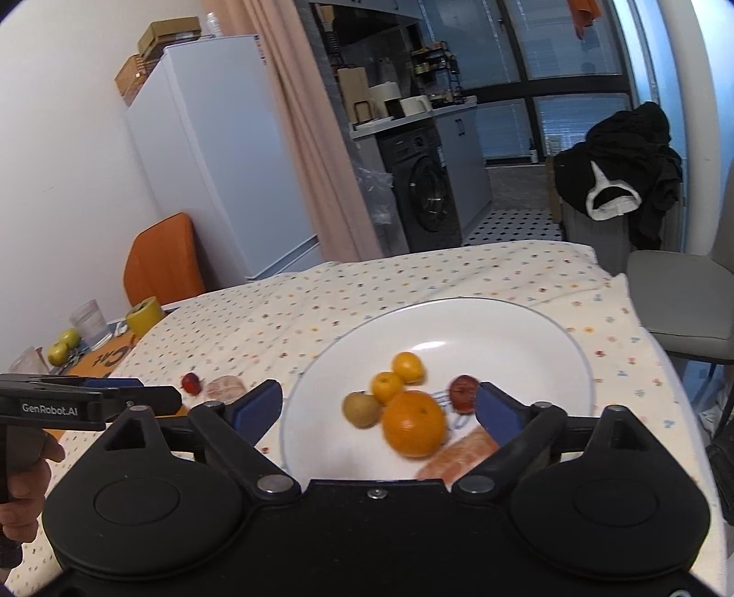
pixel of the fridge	column 216, row 152
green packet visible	No.
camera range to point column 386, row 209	151cm.
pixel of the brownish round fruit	column 361, row 408
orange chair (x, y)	column 160, row 256
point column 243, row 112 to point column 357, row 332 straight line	103cm.
